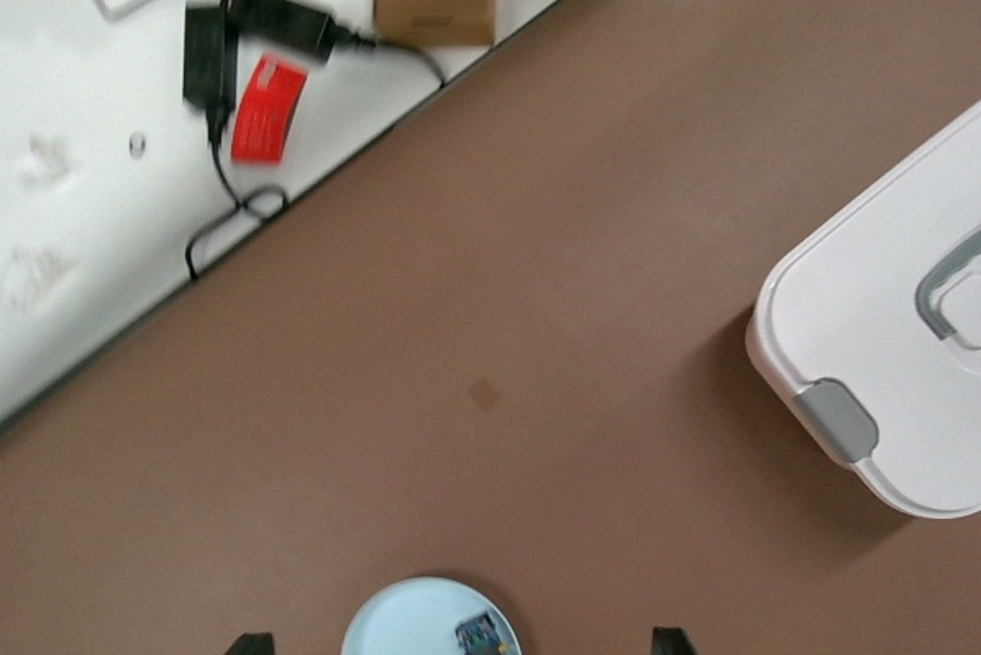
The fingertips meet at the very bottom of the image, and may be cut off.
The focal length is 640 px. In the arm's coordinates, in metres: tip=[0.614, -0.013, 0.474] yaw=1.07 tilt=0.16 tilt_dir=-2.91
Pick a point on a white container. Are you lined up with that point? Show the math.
White container: pixel (886, 332)
Spot straight below the gripper: (549, 476)
Error right in the picture ≈ 0.257 m
Error up in the picture ≈ 0.117 m
Picture right, in the arm's axes = (cos(yaw), sin(yaw)) = (cos(1.07), sin(1.07)) = (0.480, 0.877)
Picture up, in the arm's axes = (-sin(yaw), cos(yaw)) = (-0.877, 0.480)
Move = error right · picture right + error up · picture up = 0.257 · (0.480, 0.877) + 0.117 · (-0.877, 0.480) = (0.021, 0.282) m
Target = tip + move = (0.614, -0.013) + (0.021, 0.282) = (0.635, 0.269) m
Distance to move = √(0.021² + 0.282²) = 0.283 m
Lined up (within 0.02 m)? 0.283 ≥ 0.02, so no
